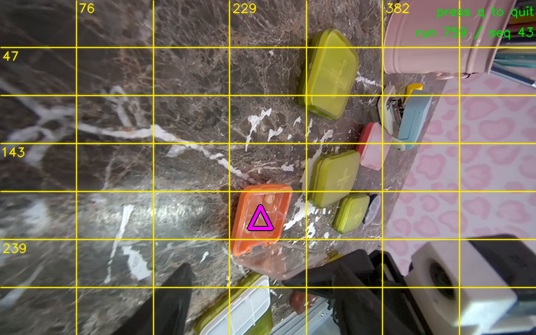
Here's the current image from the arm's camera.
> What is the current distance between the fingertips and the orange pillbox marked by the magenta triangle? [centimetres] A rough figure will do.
10 cm
